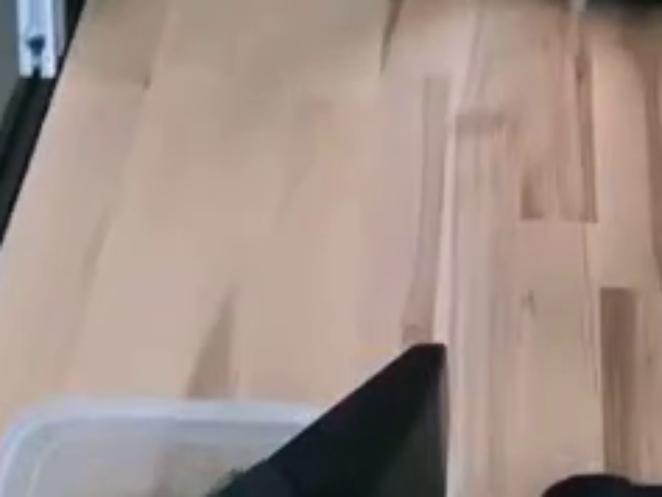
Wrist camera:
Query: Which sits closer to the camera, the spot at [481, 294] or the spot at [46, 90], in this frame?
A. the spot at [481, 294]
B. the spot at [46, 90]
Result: A. the spot at [481, 294]
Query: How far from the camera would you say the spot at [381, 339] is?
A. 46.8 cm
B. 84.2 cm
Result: A. 46.8 cm
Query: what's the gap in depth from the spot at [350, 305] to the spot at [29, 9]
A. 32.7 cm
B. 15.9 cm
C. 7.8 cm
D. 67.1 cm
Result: C. 7.8 cm
